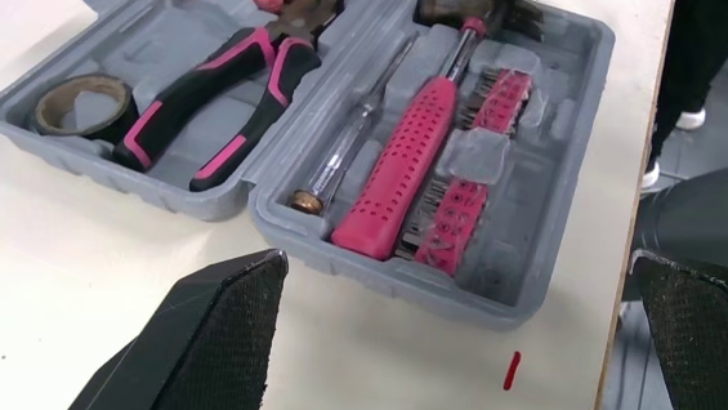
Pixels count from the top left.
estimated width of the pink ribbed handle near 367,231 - 0.02 m
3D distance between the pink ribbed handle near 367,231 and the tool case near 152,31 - 0.18 m
